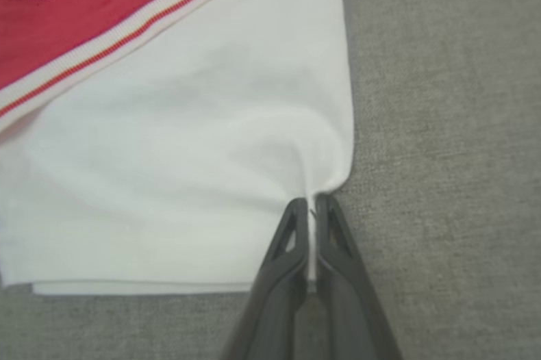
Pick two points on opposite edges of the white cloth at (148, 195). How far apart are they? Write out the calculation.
Real span: about 12.1 cm
Edge pixels: (7, 285), (348, 69)
Span in pixels = sqrt((348 - 7)^2 + (285 - 69)^2) = 404 px
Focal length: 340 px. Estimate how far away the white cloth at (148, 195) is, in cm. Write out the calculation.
Distance from the camera = focal length * real span / span in pixels = 340 * 12.1 / 404 = 10.2 cm
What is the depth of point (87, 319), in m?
0.093
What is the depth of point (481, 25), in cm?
9.9
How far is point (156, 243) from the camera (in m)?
0.096
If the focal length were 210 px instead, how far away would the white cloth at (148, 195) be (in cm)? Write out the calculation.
Distance from the camera = focal length * real span / span in pixels = 210 * 12.1 / 404 = 6.3 cm
